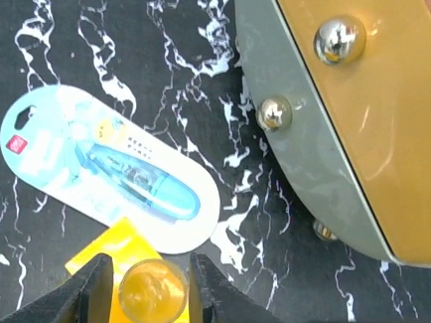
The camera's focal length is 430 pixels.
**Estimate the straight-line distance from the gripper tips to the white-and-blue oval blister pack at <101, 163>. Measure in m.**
The gap is 0.169 m.

